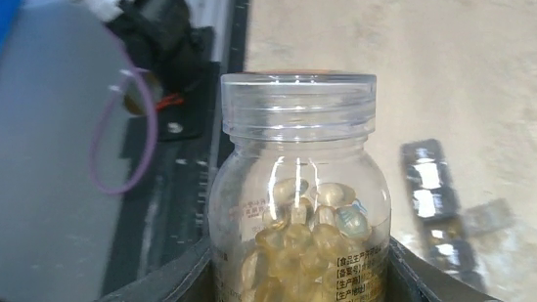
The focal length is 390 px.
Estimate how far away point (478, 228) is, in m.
0.374
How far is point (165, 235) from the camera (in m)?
0.443
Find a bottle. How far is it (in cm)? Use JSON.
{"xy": [300, 202], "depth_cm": 8.5}
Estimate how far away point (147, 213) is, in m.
0.460
